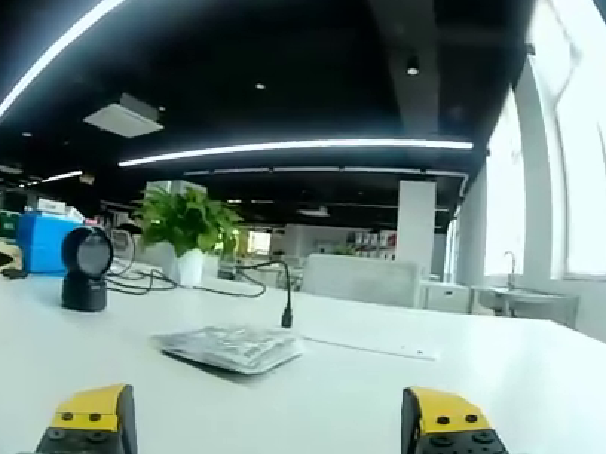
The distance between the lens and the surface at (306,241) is 5.24 m.
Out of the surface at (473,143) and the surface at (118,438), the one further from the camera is the surface at (473,143).
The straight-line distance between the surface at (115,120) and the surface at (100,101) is 0.38 m.
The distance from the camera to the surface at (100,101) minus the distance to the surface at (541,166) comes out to 1.57 m.
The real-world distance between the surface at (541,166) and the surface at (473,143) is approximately 2.02 m.
